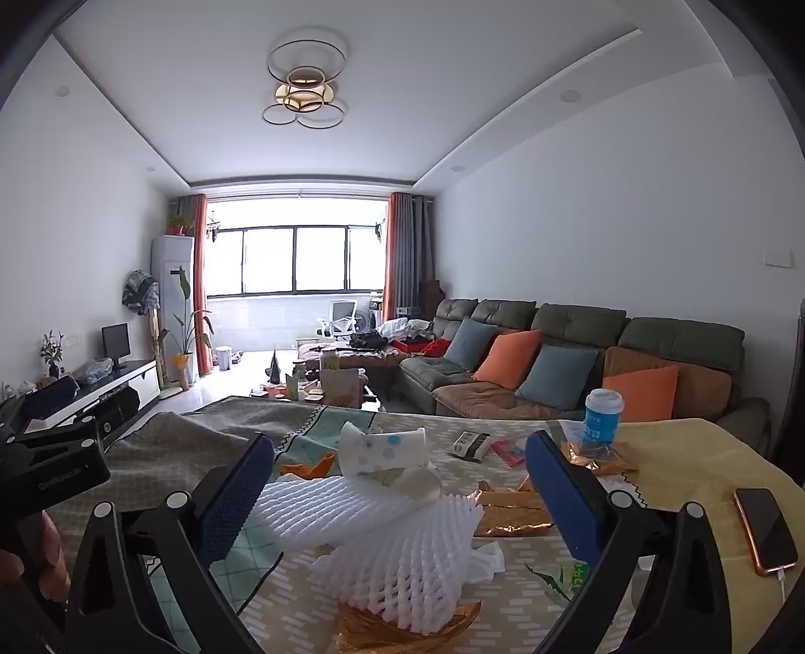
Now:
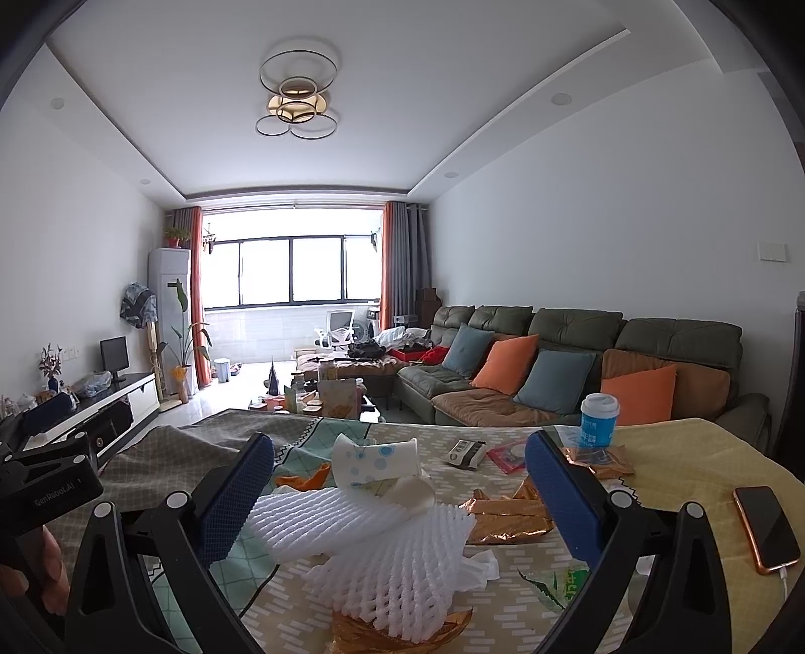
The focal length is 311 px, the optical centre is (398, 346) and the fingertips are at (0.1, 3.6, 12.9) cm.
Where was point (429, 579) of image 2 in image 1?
[438, 571]
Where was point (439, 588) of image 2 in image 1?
[449, 580]
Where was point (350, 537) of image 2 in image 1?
[358, 527]
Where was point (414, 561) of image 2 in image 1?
[422, 553]
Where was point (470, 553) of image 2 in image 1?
[476, 544]
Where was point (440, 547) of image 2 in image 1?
[450, 538]
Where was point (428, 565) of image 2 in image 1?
[437, 557]
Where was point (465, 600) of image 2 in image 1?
[472, 593]
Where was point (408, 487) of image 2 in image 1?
[415, 477]
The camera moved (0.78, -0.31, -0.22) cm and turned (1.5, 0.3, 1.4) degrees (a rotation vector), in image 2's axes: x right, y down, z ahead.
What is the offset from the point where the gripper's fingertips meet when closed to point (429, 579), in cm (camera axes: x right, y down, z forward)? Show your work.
Match in image 1: (438, 571)
Lens distortion: too large to triangulate
Depth by eye: about 13.7 cm
Right of the camera: about 1.7 cm
Down from the camera: about 13.0 cm
Offset = (right, down, depth) - fingertips = (1.7, 13.0, 13.7) - (0.1, 3.6, 12.9) = (1.6, 9.4, 0.8) cm
Between the fingers? no
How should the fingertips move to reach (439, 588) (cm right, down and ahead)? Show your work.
Match in image 1: (449, 580)
Lens distortion: too large to triangulate
Depth by eye: about 12.9 cm
Right of the camera: about 2.3 cm
Down from the camera: about 13.1 cm
Offset = (right, down, depth) - fingertips = (2.3, 13.1, 12.9) - (0.1, 3.6, 12.9) = (2.2, 9.5, 0.0) cm
Between the fingers? no
